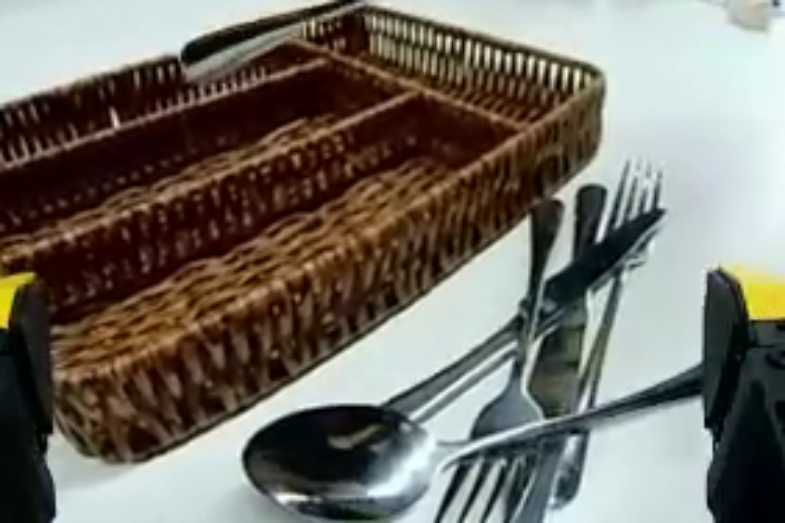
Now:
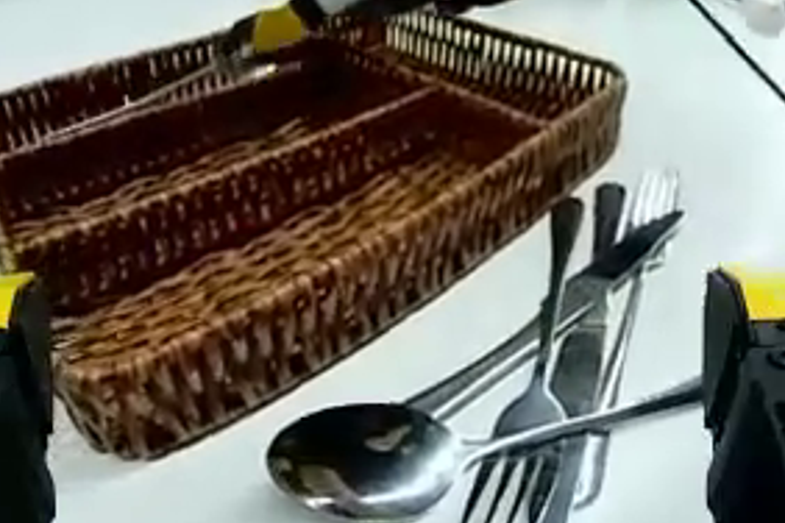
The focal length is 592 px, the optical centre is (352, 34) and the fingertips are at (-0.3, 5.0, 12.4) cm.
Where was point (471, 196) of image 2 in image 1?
[448, 200]
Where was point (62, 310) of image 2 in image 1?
[51, 318]
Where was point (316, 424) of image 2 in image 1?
[292, 426]
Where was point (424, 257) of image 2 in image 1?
[401, 261]
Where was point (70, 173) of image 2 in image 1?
[58, 186]
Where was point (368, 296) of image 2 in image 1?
[345, 301]
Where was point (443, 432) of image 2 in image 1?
[420, 433]
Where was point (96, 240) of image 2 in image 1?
[80, 250]
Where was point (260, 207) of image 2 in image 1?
[241, 214]
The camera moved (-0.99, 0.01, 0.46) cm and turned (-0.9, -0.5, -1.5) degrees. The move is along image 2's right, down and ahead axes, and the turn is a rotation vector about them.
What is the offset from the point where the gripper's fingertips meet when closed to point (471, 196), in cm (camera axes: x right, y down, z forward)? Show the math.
Match in image 1: (448, 200)
Lens distortion: too large to triangulate
Depth ≈ 24.1 cm
Right of the camera ≈ 5.0 cm
Down from the camera ≈ 6.9 cm
Offset = (right, down, depth) − fingertips = (5.0, 6.9, 24.1) − (-0.3, 5.0, 12.4) = (5.3, 1.9, 11.7) cm
Would the fingertips close on that exact spot? no
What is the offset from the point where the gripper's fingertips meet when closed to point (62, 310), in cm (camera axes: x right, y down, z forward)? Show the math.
Match in image 1: (51, 318)
Lens distortion: too large to triangulate
Depth ≈ 21.1 cm
Right of the camera ≈ -12.4 cm
Down from the camera ≈ 11.8 cm
Offset = (right, down, depth) − fingertips = (-12.4, 11.8, 21.1) − (-0.3, 5.0, 12.4) = (-12.1, 6.8, 8.7) cm
Would the fingertips close on that exact spot? no
